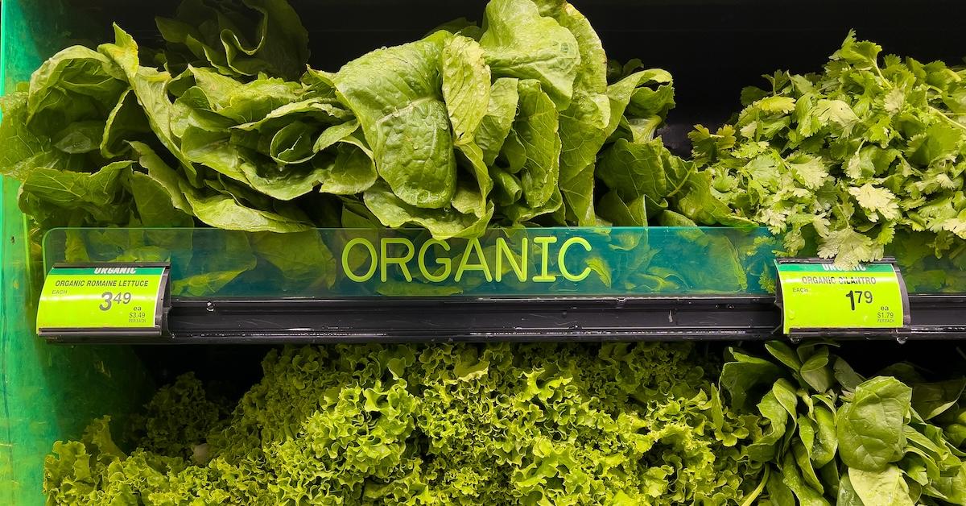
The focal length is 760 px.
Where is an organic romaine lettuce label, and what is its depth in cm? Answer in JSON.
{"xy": [101, 299], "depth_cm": 41.3}
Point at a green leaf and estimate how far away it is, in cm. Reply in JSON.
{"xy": [404, 119], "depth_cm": 39.4}
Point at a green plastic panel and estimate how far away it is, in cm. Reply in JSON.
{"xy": [443, 263], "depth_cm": 42.6}
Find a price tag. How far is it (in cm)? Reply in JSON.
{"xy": [840, 297], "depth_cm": 42.0}
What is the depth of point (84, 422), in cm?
50.8
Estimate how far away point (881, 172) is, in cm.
45.2
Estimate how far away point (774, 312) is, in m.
0.440
